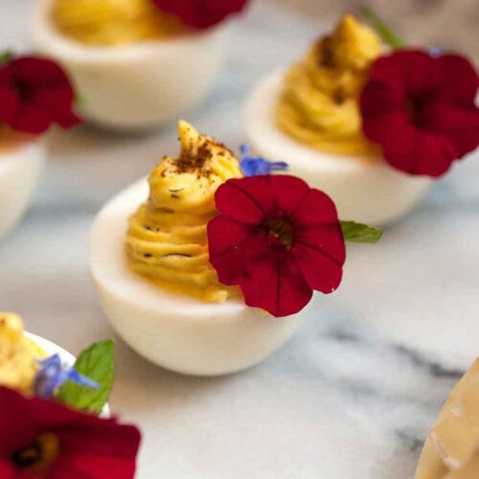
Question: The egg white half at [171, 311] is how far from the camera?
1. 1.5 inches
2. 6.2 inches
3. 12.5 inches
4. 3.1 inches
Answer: 3. 12.5 inches

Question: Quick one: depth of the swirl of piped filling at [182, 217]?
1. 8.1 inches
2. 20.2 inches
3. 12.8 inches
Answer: 3. 12.8 inches

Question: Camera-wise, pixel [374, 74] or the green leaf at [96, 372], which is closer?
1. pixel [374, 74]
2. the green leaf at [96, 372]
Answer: 2. the green leaf at [96, 372]

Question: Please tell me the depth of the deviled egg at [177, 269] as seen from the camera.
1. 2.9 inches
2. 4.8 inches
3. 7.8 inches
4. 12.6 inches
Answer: 4. 12.6 inches

